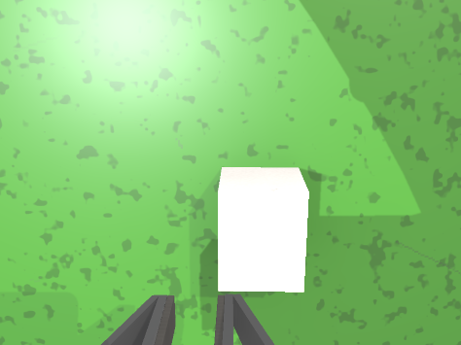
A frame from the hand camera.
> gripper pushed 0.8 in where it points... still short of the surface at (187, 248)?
Yes.
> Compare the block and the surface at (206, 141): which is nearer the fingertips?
The block.
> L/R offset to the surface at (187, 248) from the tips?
Left 0.3 in.
